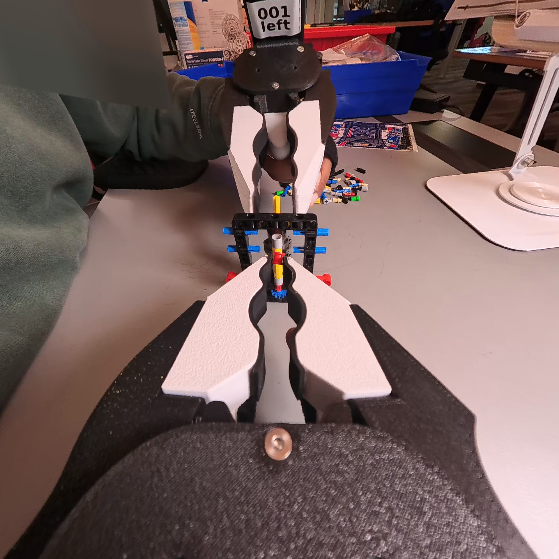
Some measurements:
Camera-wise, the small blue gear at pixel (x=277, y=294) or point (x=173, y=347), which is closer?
point (x=173, y=347)
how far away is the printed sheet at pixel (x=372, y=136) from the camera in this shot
approximately 49.2 cm
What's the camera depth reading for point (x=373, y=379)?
approximately 6.7 cm
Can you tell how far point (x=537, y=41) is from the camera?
approximately 24.5 cm
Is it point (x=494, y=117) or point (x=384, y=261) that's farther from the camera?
point (x=494, y=117)
